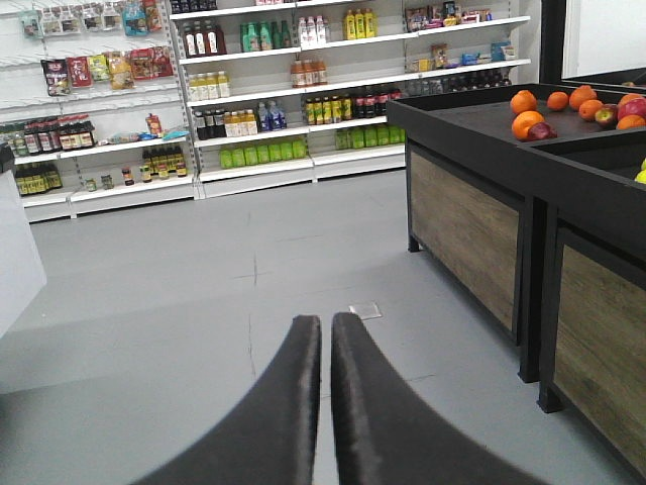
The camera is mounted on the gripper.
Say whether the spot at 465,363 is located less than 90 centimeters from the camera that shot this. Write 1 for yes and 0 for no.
0
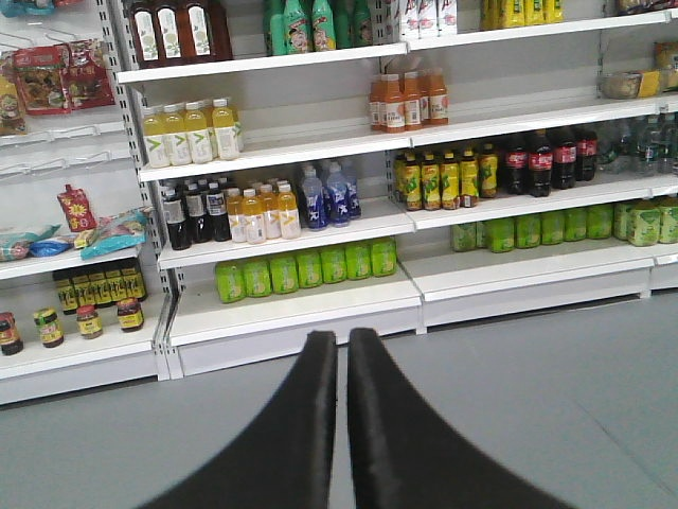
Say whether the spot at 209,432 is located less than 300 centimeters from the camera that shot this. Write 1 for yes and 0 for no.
1
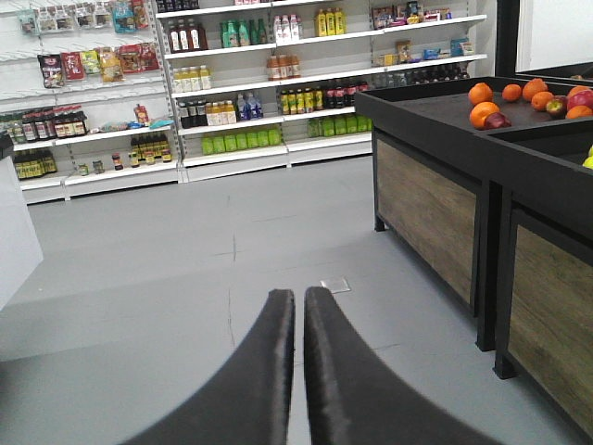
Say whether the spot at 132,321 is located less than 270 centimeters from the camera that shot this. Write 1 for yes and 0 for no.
1
